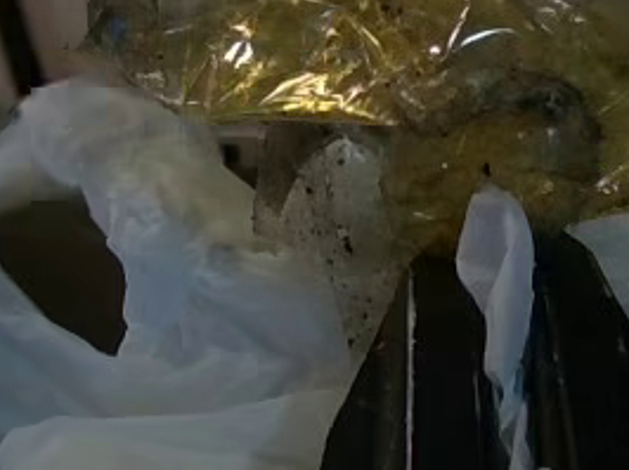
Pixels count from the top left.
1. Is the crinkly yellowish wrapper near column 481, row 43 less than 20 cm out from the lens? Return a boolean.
True
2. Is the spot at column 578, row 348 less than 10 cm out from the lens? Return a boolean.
True
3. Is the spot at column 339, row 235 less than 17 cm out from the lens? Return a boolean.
True
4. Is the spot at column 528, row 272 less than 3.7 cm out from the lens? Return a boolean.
False
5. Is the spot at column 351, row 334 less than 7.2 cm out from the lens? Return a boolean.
False
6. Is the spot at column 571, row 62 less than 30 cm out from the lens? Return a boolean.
True
